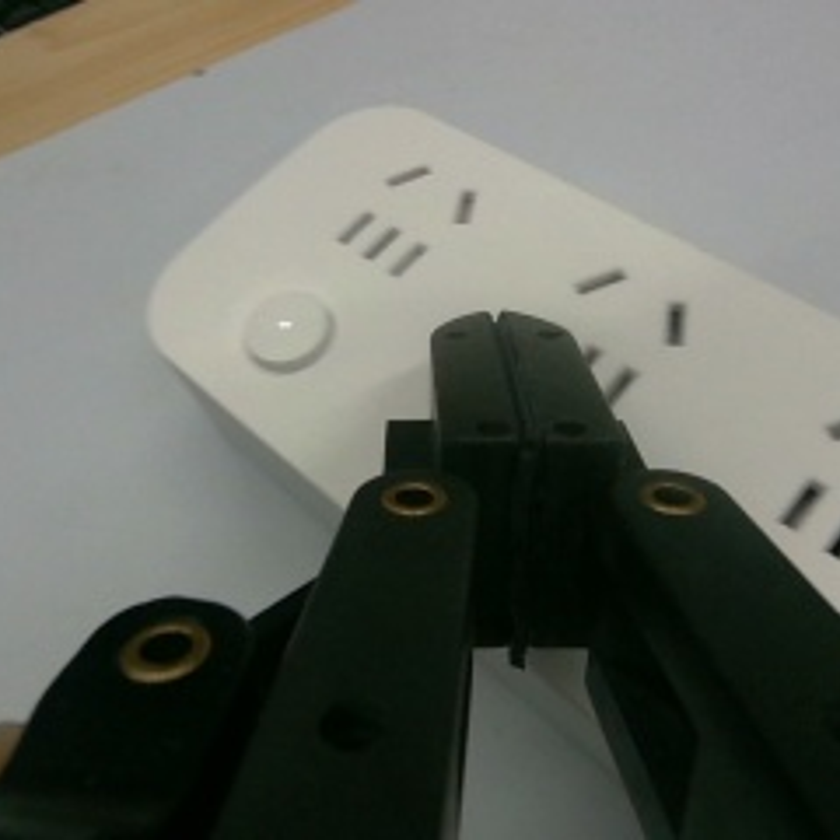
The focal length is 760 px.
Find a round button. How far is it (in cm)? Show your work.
Location: (285, 327)
Opposite edges: (257, 362), (316, 302)
Apparent span = √((316 − 257)² + (362 − 302)²) = 84 px
True span ≈ 1.5 cm
Distance from the camera = focal length × true span / apparent span = 760 × 1.5 / 84 = 13.6 cm
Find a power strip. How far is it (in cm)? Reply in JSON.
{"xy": [750, 376], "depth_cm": 11.3}
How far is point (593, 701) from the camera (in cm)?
8.5
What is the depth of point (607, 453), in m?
0.08
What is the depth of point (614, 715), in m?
0.08
